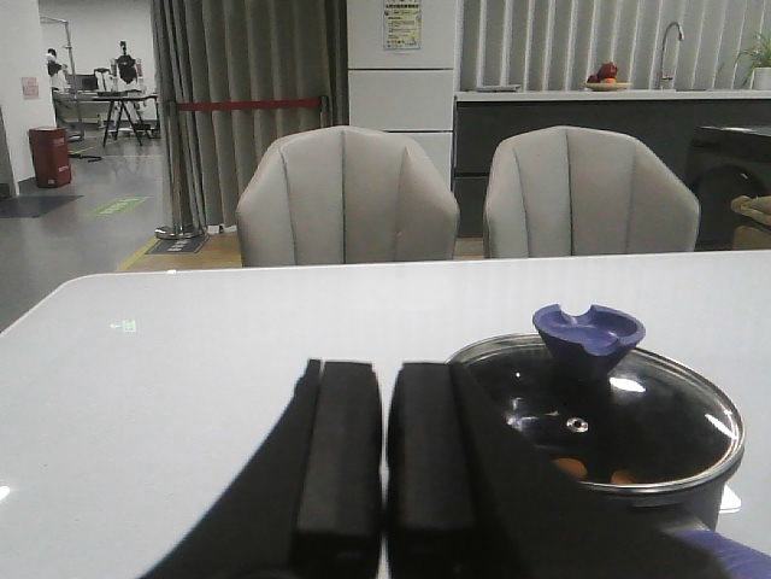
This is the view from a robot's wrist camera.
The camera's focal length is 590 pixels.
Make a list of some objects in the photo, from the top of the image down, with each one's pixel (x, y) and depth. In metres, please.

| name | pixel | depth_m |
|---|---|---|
| beige chair | [553, 191] | 1.390 |
| beige chair | [335, 194] | 1.378 |

